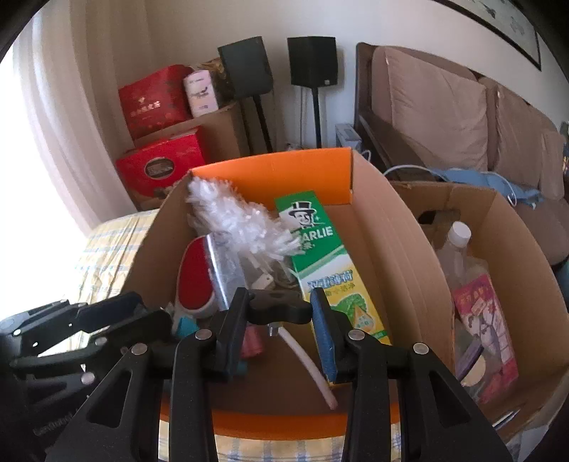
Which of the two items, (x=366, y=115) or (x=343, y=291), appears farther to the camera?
(x=366, y=115)

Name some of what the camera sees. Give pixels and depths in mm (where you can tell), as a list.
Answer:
- bottle (459, 238): 178 mm
- white fluffy duster (235, 217): 222 mm
- black knob (281, 307): 107 mm
- red oval brush (194, 281): 215 mm
- pink packet (487, 320)

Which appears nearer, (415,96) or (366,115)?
(415,96)

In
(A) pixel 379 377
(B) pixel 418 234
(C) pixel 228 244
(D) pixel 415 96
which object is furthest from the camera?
(D) pixel 415 96

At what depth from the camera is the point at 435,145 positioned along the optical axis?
575 millimetres

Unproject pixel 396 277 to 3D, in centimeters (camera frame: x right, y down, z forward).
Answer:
(11.1, 4.0, 18.3)

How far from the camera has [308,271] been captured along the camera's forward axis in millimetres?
191

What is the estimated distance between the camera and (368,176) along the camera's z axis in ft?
0.761

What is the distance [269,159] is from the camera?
0.266 m

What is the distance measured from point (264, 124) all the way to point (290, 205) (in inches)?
25.42

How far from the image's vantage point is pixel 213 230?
257 millimetres

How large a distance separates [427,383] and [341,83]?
1033mm

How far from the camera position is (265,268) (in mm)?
210

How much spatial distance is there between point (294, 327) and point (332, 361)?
13.2 cm

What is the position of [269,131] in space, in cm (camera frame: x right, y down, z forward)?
(-3.8, -42.9, 83.6)

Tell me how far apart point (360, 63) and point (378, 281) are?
904mm

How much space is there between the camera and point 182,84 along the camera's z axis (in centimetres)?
51.1

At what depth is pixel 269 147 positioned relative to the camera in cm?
84.6
